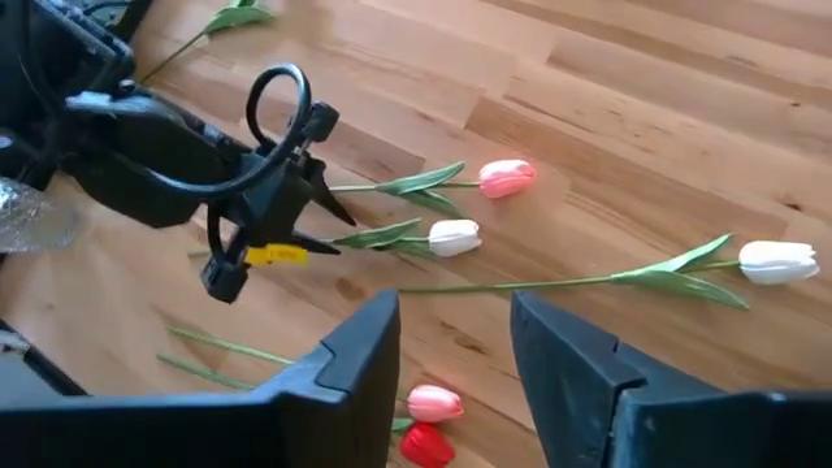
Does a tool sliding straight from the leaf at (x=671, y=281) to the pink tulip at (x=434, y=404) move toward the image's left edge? yes
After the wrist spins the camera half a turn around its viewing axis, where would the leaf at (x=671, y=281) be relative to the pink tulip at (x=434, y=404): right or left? left
